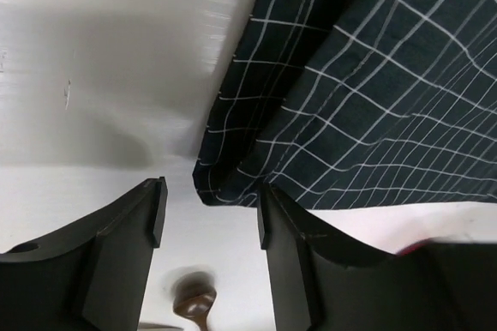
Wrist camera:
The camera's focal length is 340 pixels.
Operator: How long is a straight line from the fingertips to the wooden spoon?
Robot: 0.123 metres from the fingertips.
